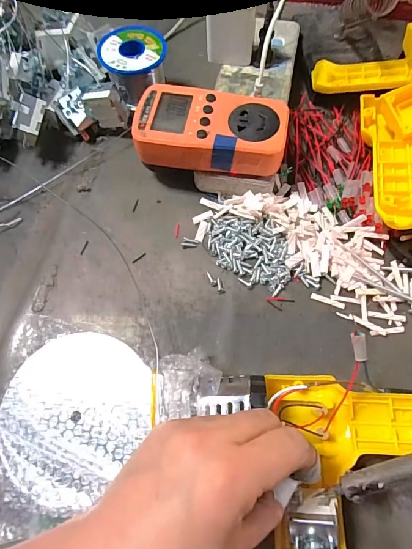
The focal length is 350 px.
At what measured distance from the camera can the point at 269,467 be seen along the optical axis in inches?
6.26

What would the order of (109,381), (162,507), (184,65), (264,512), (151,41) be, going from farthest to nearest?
(184,65) > (151,41) > (109,381) > (264,512) > (162,507)

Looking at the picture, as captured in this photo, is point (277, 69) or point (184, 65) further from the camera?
point (184, 65)

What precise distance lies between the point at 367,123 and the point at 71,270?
1.029 ft

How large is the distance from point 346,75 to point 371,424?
334 millimetres

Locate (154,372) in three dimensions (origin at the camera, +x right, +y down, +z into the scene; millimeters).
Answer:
(-37, 70, 250)

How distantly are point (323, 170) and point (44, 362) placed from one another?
30.2cm

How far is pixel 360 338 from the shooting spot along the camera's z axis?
8.03 inches

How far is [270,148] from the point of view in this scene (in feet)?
0.93

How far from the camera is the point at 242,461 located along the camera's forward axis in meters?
0.16

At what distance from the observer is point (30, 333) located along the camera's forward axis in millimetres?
274

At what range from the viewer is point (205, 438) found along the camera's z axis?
0.16 metres

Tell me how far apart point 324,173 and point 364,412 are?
21.8 cm

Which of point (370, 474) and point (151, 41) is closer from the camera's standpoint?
point (370, 474)

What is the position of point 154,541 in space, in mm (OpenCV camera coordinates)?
(-21, 110, 144)

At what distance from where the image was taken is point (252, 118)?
29.0cm

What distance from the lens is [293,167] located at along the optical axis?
13.44 inches

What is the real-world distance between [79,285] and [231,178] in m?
0.17

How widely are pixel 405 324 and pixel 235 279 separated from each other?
5.68 inches

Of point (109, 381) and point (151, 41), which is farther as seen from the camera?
point (151, 41)

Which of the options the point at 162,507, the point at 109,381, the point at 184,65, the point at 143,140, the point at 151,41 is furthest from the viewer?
the point at 184,65

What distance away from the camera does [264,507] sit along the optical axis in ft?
0.59

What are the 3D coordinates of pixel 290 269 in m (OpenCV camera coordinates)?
(0.072, -0.004, 0.300)
